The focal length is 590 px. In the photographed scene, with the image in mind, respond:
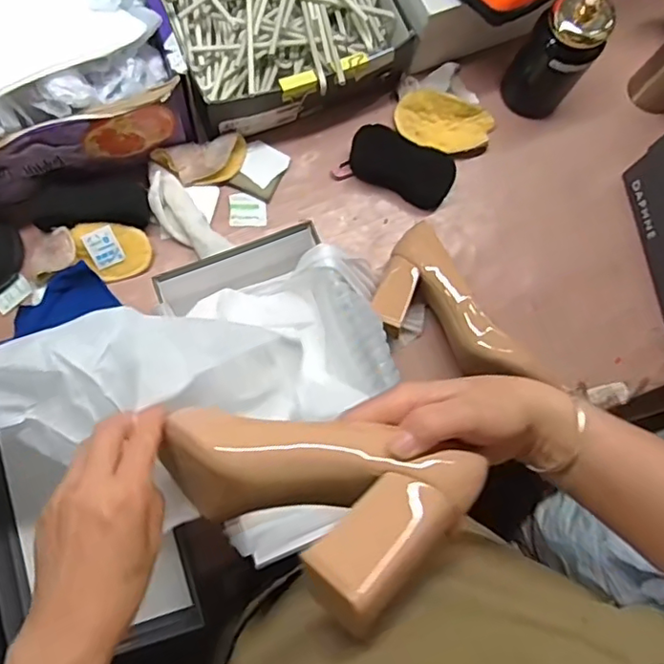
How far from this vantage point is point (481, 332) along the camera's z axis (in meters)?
0.63

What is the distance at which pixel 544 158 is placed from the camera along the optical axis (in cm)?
76.3

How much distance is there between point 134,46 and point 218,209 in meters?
0.20

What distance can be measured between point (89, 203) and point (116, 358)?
0.30 m

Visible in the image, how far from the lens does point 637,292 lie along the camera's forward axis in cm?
73.4

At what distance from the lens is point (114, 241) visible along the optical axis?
63.8 cm

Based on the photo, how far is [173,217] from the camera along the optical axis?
66.6cm

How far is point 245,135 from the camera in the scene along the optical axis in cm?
69.4

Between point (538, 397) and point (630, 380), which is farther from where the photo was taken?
point (630, 380)

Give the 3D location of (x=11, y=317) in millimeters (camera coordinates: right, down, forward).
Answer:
(-371, -18, 642)

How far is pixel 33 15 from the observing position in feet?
1.82

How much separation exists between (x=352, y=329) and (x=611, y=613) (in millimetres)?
349

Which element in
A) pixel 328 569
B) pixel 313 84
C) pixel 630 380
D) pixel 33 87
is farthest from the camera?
pixel 630 380

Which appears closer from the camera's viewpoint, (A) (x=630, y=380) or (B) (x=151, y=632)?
(B) (x=151, y=632)

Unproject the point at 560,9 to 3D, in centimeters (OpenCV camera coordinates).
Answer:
(23.6, -34.2, 63.2)

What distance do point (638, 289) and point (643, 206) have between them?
0.322ft

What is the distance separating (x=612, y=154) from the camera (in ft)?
2.54

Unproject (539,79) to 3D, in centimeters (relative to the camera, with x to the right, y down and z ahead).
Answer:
(24.3, -30.5, 72.1)

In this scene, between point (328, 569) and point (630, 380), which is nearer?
point (328, 569)

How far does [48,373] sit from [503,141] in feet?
1.96

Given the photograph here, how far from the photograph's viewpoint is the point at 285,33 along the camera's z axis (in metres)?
0.66

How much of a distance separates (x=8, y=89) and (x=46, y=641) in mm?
465

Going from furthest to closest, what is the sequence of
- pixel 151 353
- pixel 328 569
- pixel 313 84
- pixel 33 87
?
pixel 313 84 → pixel 33 87 → pixel 151 353 → pixel 328 569
